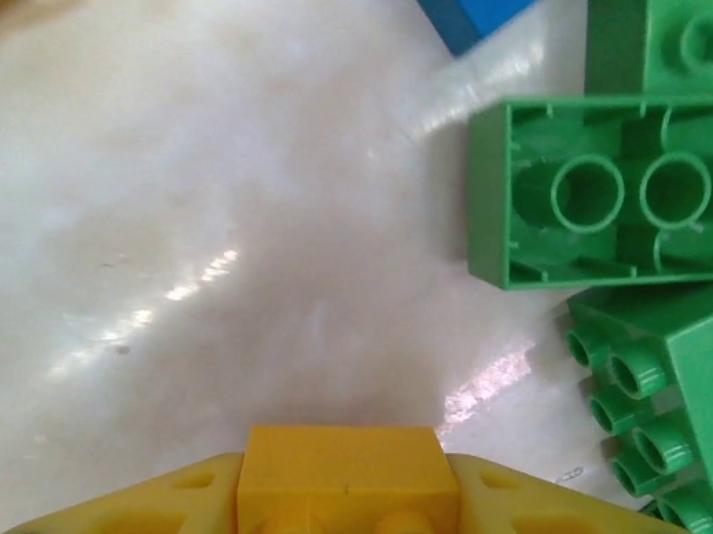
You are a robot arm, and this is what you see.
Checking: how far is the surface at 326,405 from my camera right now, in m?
About 0.115 meters from the camera.
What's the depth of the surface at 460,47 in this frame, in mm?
I'd estimate 103 millimeters.
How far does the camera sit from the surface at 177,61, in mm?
Approximately 103 millimeters.
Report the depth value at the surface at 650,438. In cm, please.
Approximately 9.8 centimeters.
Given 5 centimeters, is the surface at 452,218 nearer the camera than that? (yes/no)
no
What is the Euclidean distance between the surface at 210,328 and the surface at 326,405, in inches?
My estimate is 1.2 inches.
